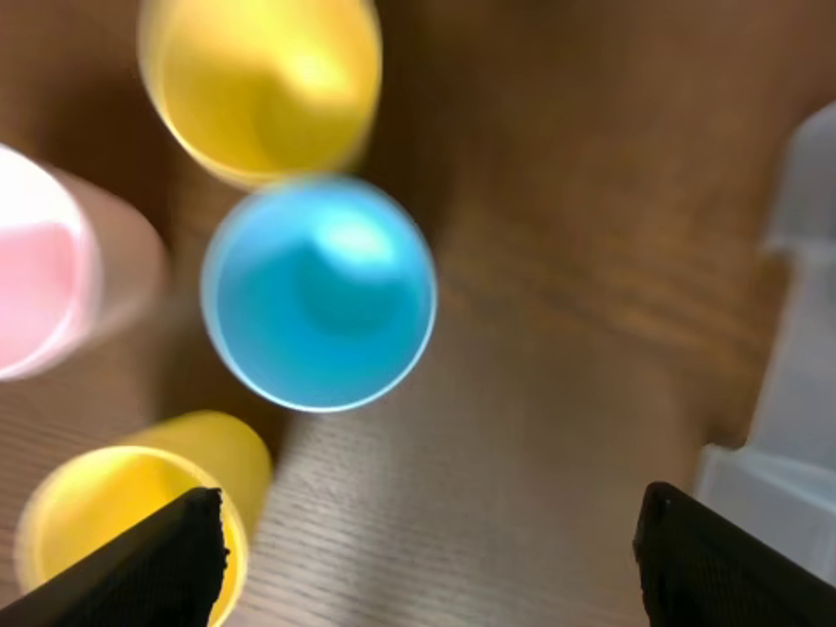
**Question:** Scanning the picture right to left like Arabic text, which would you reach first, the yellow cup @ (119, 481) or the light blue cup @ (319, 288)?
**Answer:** The light blue cup.

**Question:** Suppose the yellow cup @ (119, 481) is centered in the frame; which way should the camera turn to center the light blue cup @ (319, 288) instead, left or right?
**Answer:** Right.

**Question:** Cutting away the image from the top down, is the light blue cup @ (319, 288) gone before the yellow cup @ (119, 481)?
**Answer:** Yes.

